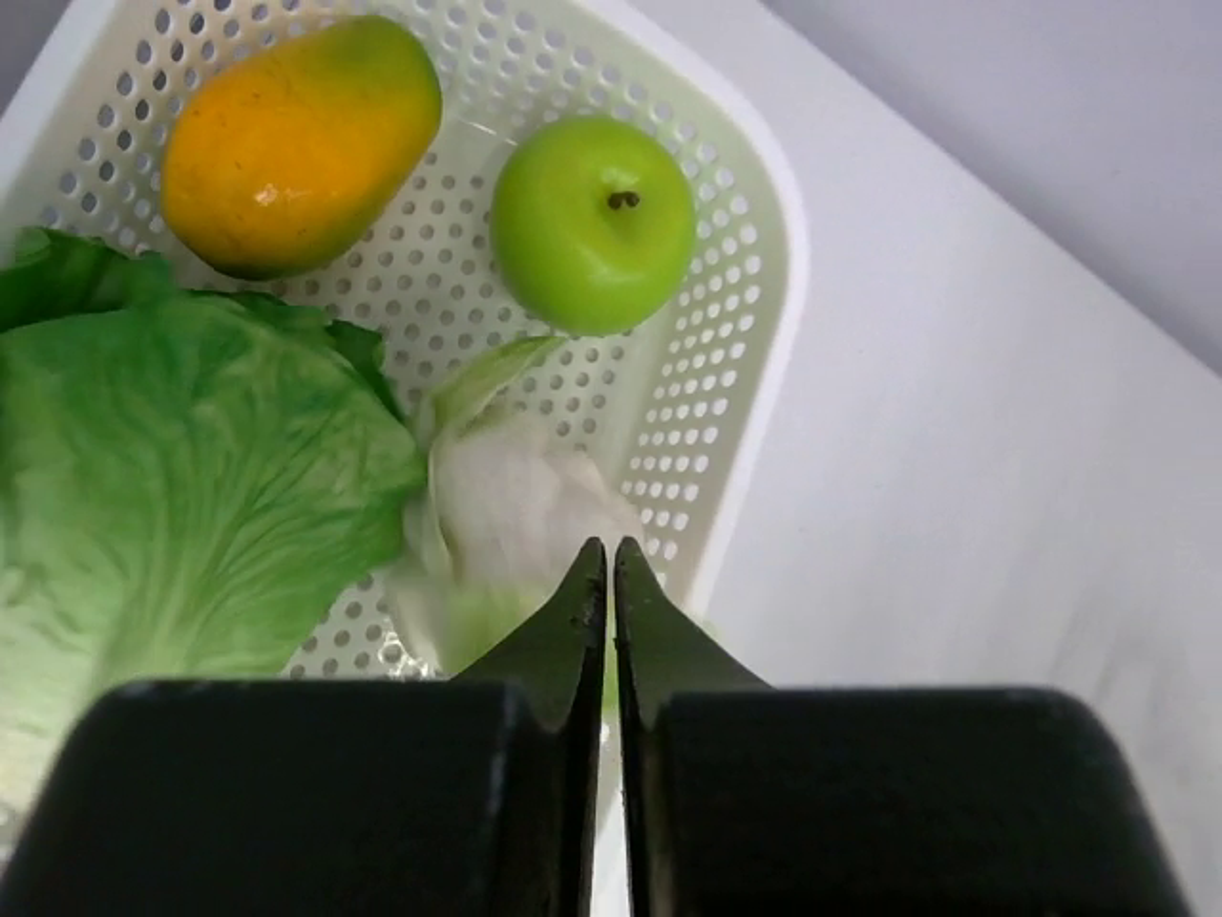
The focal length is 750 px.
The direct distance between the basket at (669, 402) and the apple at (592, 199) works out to 8.8 cm.
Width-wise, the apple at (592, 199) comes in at 7.9 cm.
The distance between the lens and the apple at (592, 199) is 27.8 cm.
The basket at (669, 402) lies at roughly 31.6 cm from the camera.
